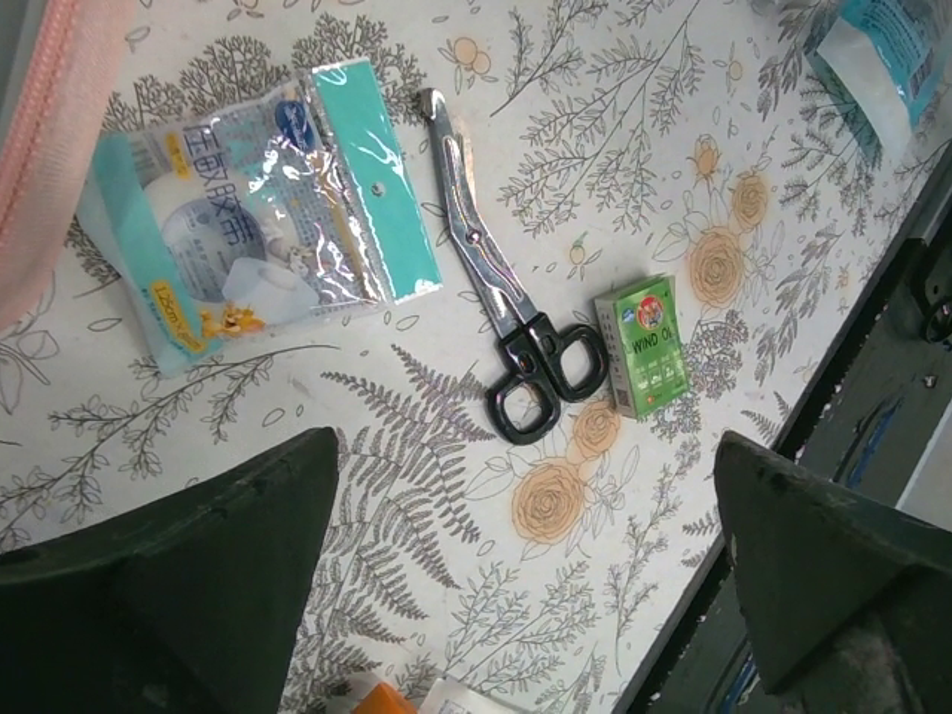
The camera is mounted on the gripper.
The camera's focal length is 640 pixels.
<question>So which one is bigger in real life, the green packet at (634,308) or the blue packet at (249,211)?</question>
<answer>the blue packet</answer>
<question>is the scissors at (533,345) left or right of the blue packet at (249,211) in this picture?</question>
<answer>right</answer>
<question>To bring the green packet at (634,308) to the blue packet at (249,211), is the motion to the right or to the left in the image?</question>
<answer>left</answer>
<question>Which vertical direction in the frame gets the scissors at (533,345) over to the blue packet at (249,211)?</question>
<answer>up</answer>
